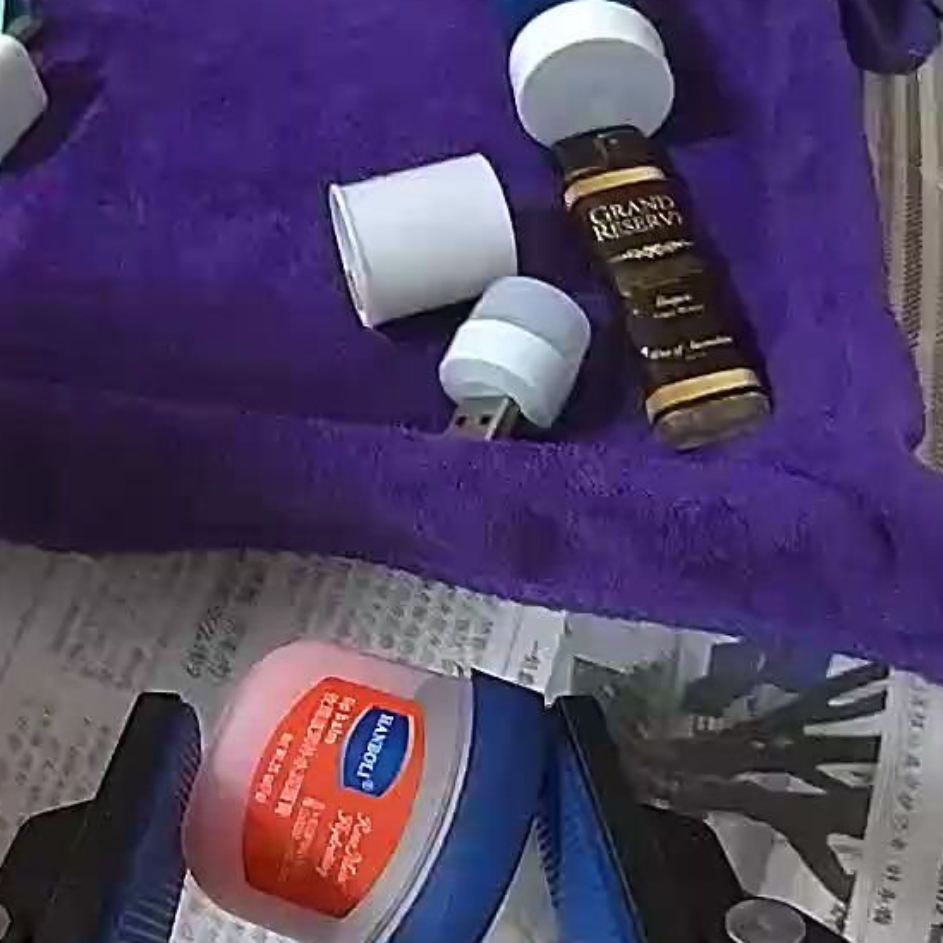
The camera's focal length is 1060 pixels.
Question: To bring the white roll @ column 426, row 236 over to the blue lid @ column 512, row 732, does the robot need to move it down or up in the image?
(A) down (B) up
Answer: A

Question: i need to know: does the blue lid go farther from the camera or closer to the camera when it's moved to the white roll?
(A) closer (B) farther
Answer: B

Question: Is the white roll over 1 centimeter wide?
(A) No (B) Yes
Answer: B

